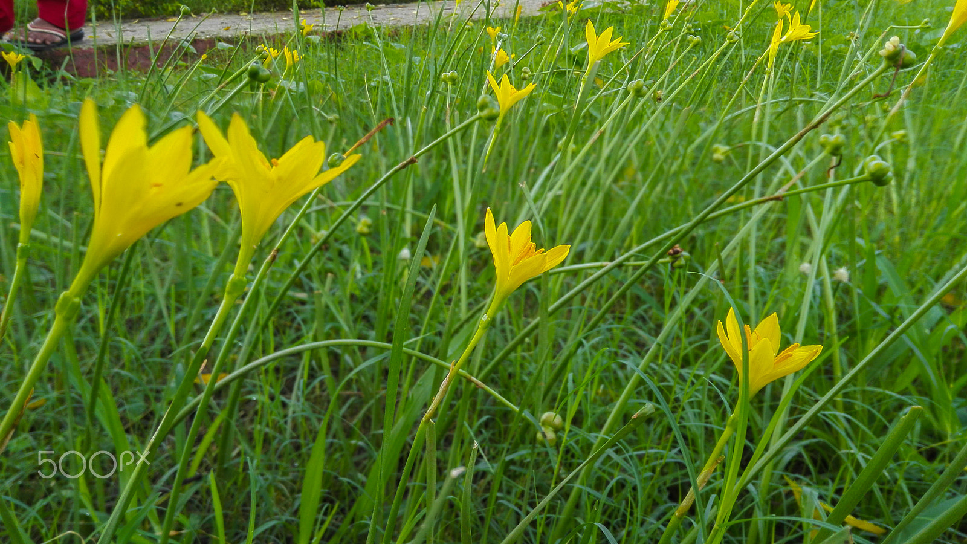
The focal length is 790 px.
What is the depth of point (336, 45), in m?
2.19
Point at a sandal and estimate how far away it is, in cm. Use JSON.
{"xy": [49, 32], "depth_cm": 212.2}
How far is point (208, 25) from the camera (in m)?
2.13
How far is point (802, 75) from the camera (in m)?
2.50
